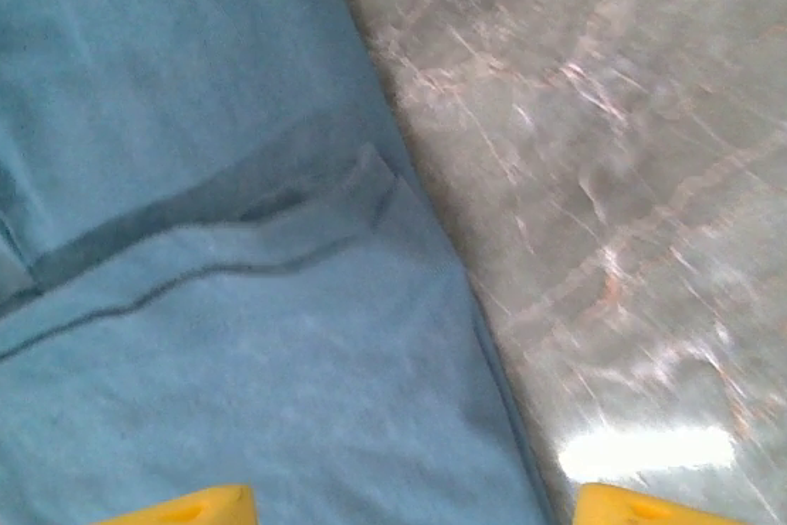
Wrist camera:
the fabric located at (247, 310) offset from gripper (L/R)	0.049 m left.
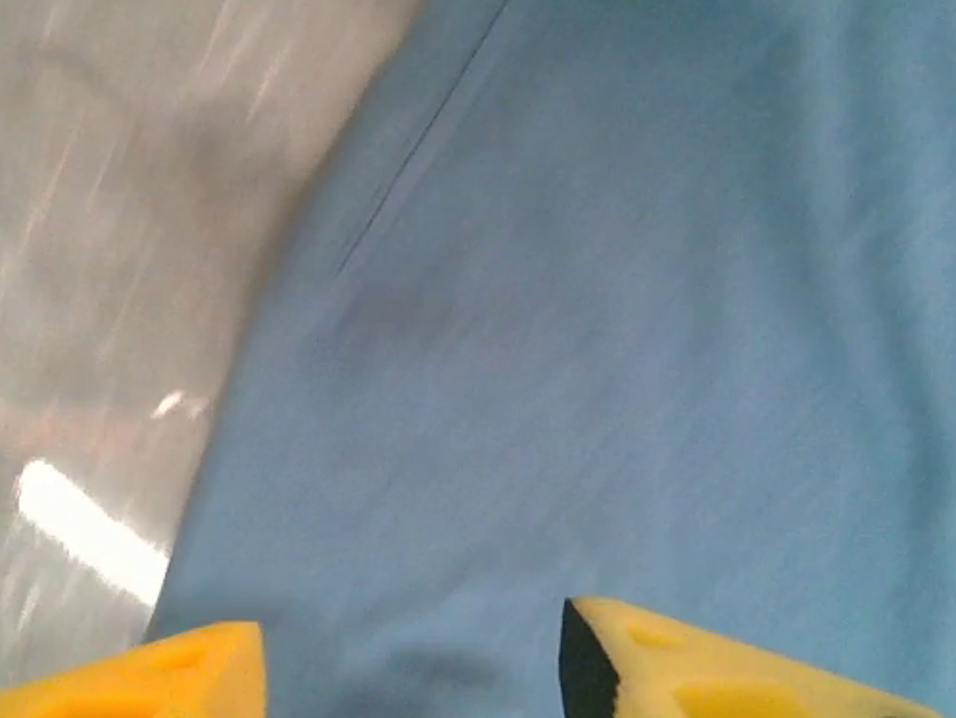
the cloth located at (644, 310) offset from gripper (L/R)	0.056 m right.
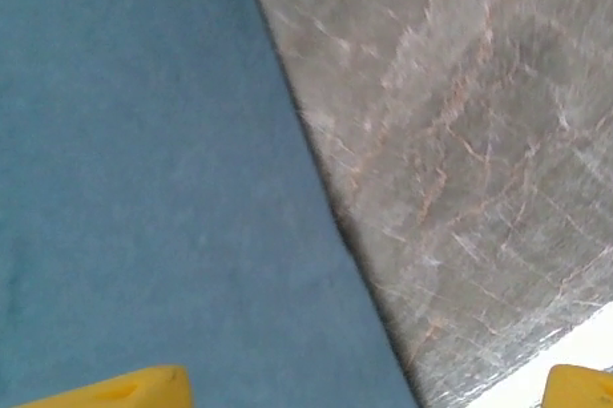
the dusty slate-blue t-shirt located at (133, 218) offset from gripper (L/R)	0.092 m left.
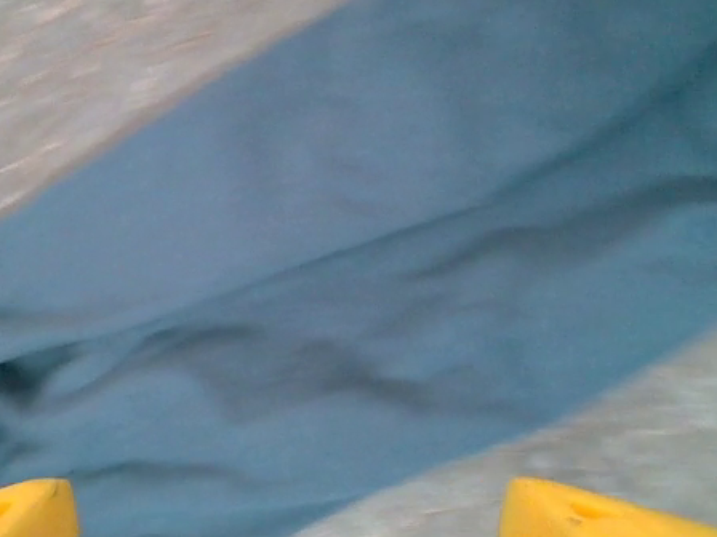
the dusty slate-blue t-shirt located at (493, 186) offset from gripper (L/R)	0.084 m right.
